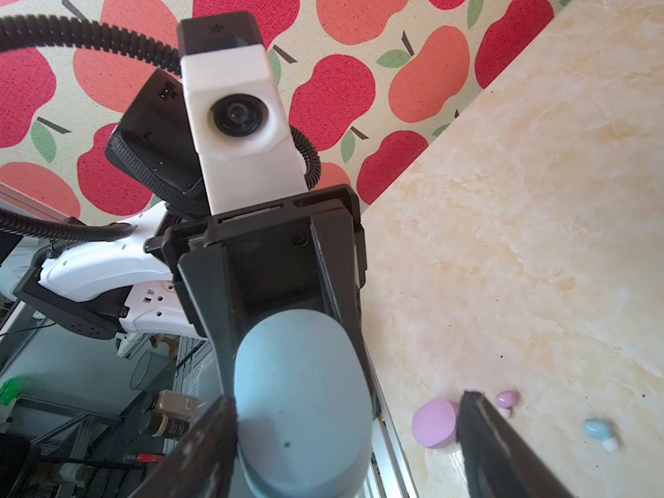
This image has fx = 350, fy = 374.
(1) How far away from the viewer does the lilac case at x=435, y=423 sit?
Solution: 40.9 cm
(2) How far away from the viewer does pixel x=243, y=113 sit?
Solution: 11.9 cm
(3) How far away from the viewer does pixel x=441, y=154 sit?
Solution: 63.8 cm
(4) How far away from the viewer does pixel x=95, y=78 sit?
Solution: 54.1 cm
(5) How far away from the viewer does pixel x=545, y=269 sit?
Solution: 41.6 cm
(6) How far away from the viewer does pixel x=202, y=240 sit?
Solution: 15.7 cm
